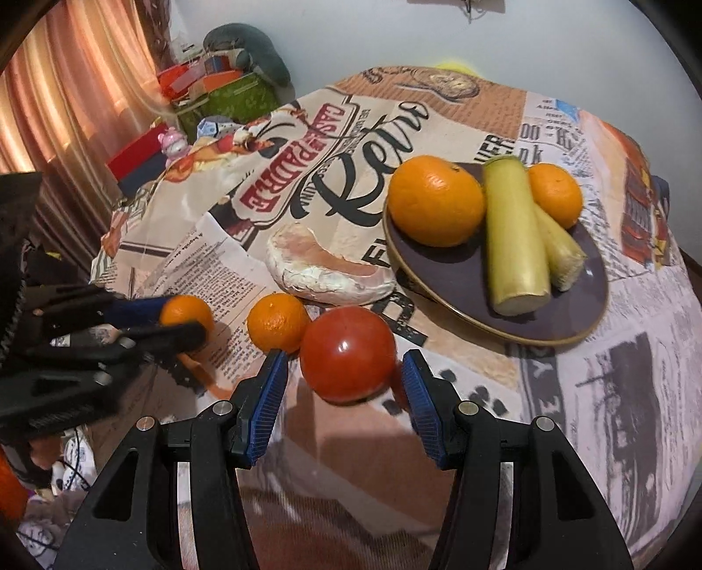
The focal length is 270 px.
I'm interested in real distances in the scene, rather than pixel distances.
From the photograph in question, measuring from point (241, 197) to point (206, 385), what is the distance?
180 mm

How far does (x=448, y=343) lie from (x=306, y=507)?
0.388ft

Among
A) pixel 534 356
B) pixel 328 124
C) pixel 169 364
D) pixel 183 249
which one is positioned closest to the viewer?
pixel 534 356

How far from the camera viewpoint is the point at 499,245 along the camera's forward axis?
0.14m

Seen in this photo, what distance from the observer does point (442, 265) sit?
16.9 centimetres

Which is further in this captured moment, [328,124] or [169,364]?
[328,124]

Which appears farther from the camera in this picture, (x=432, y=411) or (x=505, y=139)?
(x=505, y=139)

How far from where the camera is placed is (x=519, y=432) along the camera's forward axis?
0.06 metres

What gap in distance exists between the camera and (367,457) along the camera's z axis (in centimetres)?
11.6

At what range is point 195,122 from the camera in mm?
1110

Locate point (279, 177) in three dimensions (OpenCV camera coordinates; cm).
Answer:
(-7.1, -12.5, 27.7)

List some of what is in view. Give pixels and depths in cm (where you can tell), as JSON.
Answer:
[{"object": "red tomato", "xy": [347, 354], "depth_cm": 11.8}, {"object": "newspaper-print cloth", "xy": [306, 131], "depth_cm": 33.4}, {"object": "peeled pomelo wedge", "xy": [327, 267], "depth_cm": 17.3}, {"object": "dark plate", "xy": [583, 319]}]

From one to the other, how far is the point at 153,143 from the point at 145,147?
0.120 ft

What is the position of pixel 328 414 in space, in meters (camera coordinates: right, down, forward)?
(-0.008, 0.065, 0.133)

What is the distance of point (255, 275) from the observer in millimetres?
208

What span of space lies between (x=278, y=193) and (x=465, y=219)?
0.19 m

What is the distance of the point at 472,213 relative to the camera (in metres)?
0.15

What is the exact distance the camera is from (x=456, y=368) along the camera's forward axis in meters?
0.14
